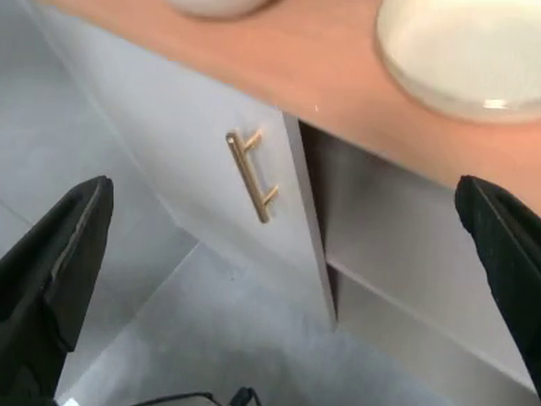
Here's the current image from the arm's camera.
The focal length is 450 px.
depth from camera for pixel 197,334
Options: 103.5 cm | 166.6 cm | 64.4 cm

103.5 cm

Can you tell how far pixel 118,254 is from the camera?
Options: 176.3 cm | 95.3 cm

95.3 cm

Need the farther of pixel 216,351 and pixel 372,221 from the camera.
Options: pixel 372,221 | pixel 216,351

pixel 216,351

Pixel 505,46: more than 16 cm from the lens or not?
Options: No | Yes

Yes

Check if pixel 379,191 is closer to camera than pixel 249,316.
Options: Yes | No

Yes

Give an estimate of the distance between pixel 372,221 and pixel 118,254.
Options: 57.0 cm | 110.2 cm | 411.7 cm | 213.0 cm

57.0 cm

